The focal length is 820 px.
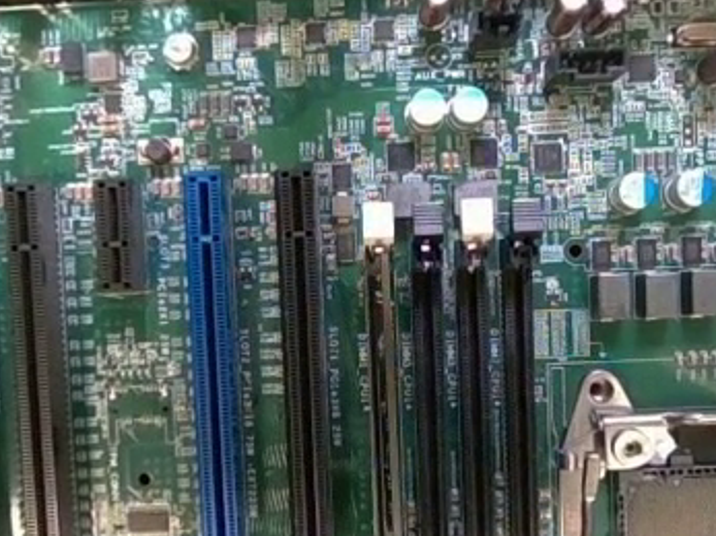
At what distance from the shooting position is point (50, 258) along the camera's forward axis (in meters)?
0.19

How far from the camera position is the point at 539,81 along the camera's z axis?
0.632ft

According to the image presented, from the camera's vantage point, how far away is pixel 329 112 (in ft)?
0.63

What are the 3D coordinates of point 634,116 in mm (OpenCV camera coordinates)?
(64, -34, 192)

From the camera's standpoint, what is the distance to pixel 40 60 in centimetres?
19.4

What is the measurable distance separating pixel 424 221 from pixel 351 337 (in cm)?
3.5

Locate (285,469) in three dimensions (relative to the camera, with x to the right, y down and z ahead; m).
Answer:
(-0.017, 0.048, 0.190)

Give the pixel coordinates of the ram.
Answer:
(388, 400)

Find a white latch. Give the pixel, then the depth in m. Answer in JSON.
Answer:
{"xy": [378, 221], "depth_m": 0.173}

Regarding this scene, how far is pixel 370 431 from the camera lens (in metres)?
0.19

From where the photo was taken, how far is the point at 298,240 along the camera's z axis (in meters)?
0.18

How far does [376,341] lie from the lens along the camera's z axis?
0.19m

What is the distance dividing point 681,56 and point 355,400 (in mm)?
109

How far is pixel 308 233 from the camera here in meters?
0.18

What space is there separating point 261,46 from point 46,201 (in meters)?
0.06

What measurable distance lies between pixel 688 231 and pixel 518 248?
4.4 cm
